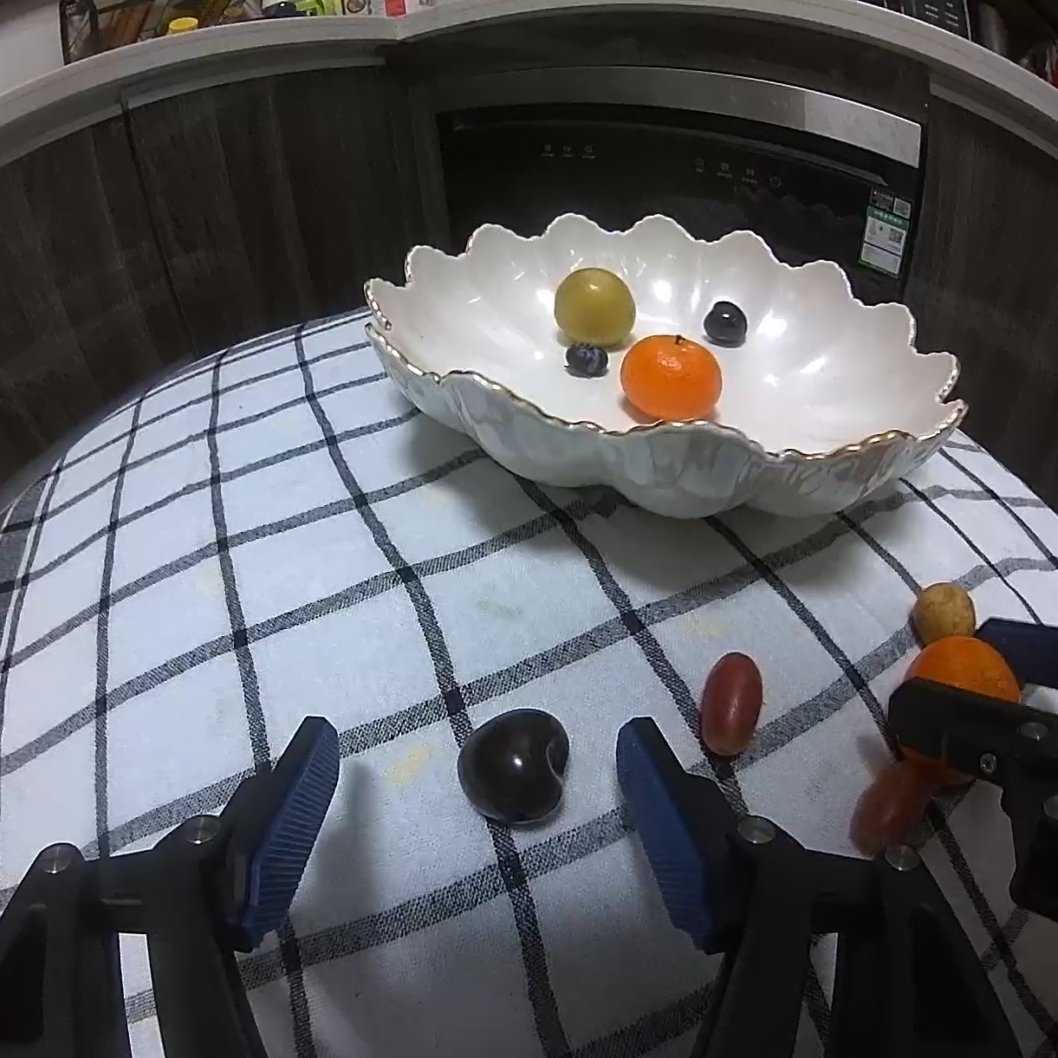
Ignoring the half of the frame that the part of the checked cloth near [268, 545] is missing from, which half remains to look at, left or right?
Left
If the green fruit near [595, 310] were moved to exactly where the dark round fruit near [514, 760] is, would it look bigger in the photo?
Yes
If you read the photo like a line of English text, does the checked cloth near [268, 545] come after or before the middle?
Before
